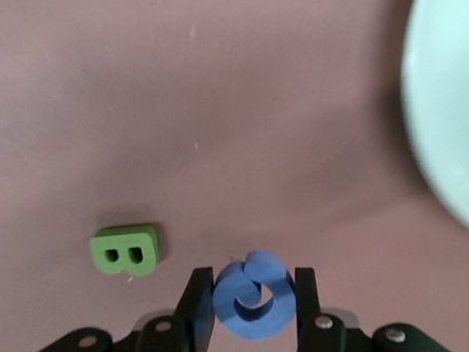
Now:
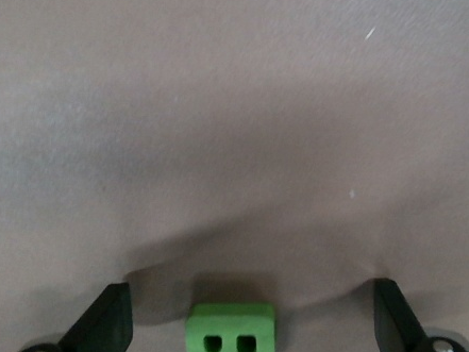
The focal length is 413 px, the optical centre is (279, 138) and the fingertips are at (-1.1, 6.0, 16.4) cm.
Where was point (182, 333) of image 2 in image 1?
[90, 250]
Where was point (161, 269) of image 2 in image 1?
[70, 207]
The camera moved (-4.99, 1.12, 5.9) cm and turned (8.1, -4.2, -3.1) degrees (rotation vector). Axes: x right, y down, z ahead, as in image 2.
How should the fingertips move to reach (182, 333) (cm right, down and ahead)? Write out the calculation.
Same point in image 1: (90, 250)
Lens distortion: small
With the camera's turn undone = (90, 250) rotated by (-8.1, 4.2, 3.1) degrees = (110, 301)
Shift in x = 110 - 182 = -72 px
Pixels from centre = 110 - 279 = -169 px
Depth = (focal length · move right - pixels from centre · move ahead) / shift = (413 · (-4.99) - (-169) · 5.9) / (-72) = (-2060.87 - (-997.1)) / (-72) = -1063.77 / (-72) = 14.8 cm
Right of the camera = (x - centre x) · depth / focal length = (182 - 279) · 14.8 / 413 = -3.5 cm
Down from the camera = (y - centre y) · depth / focal length = (333 - 138) · 14.8 / 413 = 7.0 cm
Offset = (right, down, depth) - fingertips = (-3.5, 7.0, 14.8) - (-1.1, 6.0, 16.4) = (-2.4, 1.0, -1.6) cm
Between the fingers? maybe
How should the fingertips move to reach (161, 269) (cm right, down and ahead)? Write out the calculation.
Same point in image 1: (70, 207)
Lens distortion: small
With the camera's turn undone = (70, 207) rotated by (-8.1, 4.2, 3.1) degrees = (96, 255)
Shift in x = 96 - 161 = -65 px
Pixels from centre = 96 - 279 = -183 px
Depth = (focal length · move right - pixels from centre · move ahead) / shift = (413 · (-4.99) - (-183) · 5.9) / (-65) = (-2060.87 - (-1079.7)) / (-65) = -981.17 / (-65) = 15.1 cm
Right of the camera = (x - centre x) · depth / focal length = (161 - 279) · 15.1 / 413 = -4.3 cm
Down from the camera = (y - centre y) · depth / focal length = (269 - 138) · 15.1 / 413 = 4.8 cm
Offset = (right, down, depth) - fingertips = (-4.3, 4.8, 15.1) - (-1.1, 6.0, 16.4) = (-3.2, -1.2, -1.3) cm
Between the fingers? maybe
